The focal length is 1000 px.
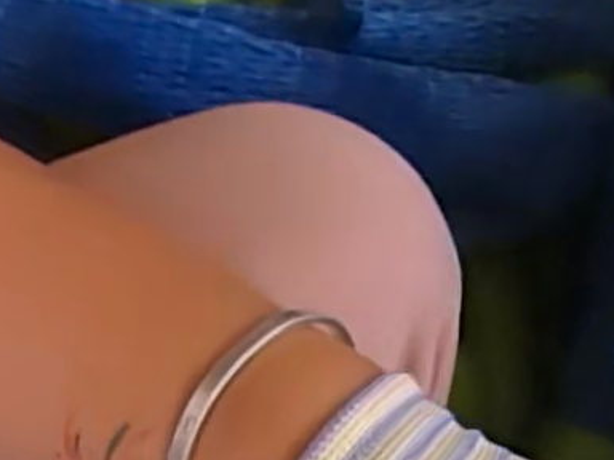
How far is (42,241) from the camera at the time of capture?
10.89 inches

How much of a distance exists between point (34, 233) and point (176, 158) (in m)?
0.09

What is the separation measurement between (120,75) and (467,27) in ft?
0.55

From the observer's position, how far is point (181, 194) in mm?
357

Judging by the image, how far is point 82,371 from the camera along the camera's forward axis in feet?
0.83

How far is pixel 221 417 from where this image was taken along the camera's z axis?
236mm

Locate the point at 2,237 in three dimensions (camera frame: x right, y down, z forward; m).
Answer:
(-0.076, 0.002, 0.277)

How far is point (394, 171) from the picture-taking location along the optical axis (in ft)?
1.16

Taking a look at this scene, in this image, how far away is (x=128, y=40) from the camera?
1.566 feet

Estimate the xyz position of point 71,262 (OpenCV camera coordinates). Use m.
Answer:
(-0.059, 0.009, 0.275)

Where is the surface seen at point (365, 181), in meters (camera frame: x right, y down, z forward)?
(0.021, -0.017, 0.354)

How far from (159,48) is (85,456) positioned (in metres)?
0.26

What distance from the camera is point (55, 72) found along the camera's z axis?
1.632 ft

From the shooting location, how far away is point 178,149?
358 millimetres

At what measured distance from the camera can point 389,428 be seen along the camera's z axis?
230 mm
